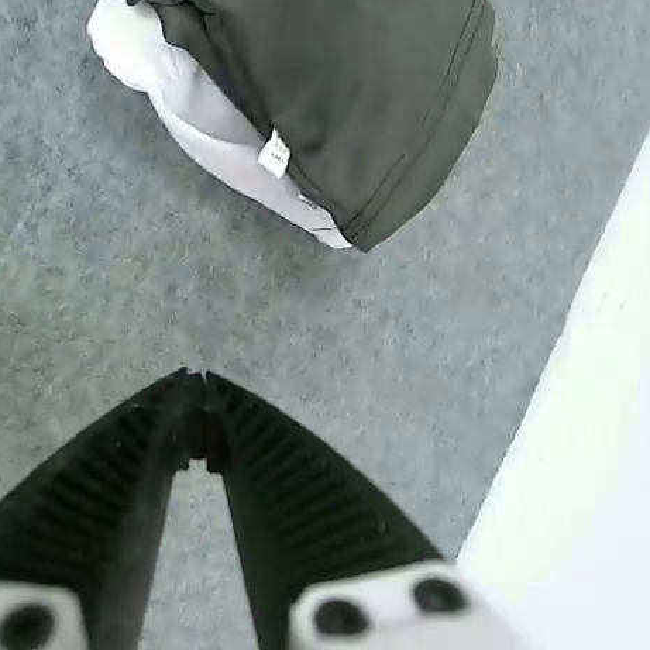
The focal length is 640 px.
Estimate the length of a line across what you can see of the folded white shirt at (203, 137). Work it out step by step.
True span ≈ 2.7 cm
Opposite edges: (186, 153), (237, 109)
Span in the image = √((237 - 186)² + (153 - 109)²) = 67 px
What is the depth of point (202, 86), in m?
0.229
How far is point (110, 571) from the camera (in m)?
0.084
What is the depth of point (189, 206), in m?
0.278
